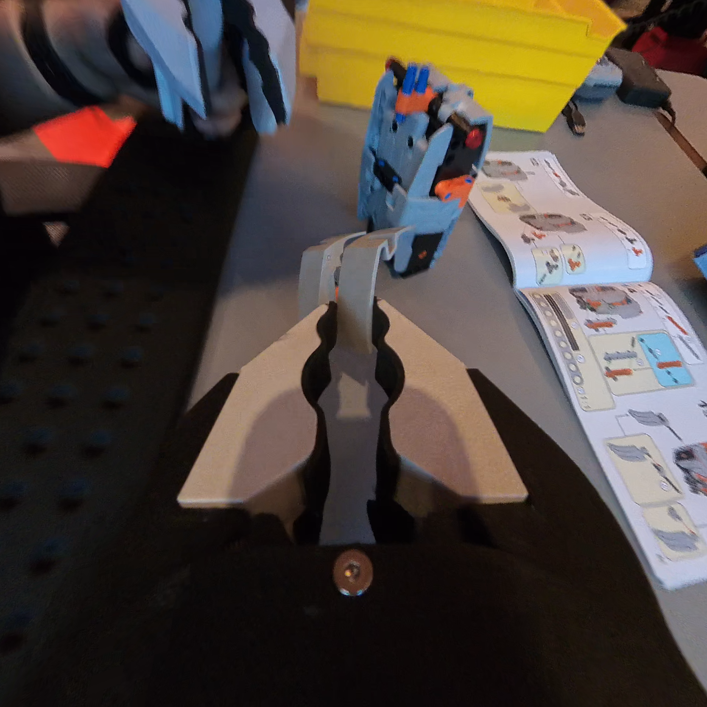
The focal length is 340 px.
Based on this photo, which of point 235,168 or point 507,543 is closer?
point 507,543

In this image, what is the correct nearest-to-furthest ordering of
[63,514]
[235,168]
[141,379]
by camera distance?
[63,514] < [141,379] < [235,168]

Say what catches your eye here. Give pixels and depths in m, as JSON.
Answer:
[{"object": "black perforated mat", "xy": [83, 368], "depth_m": 0.174}, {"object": "yellow bin", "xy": [436, 15], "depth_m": 0.283}, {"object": "open instruction booklet", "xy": [612, 324], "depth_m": 0.243}]

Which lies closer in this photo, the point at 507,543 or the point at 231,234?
the point at 507,543

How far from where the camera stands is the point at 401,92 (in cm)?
15.9

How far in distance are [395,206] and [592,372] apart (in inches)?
6.62

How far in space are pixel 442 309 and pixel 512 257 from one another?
0.236 ft

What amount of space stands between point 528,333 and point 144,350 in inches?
9.54

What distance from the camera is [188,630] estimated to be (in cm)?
4.7

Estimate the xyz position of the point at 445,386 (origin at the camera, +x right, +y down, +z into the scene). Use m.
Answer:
(0.024, 0.008, 0.090)

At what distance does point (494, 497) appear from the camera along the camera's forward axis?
0.07 metres

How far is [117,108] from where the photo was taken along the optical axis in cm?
25.5

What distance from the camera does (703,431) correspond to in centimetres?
21.6

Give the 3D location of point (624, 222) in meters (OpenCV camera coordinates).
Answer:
(0.261, -0.128, 0.316)

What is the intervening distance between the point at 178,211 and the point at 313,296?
0.14 m

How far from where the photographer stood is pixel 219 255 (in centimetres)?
23.1

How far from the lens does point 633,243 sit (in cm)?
27.2

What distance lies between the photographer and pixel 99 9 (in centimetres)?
19.7
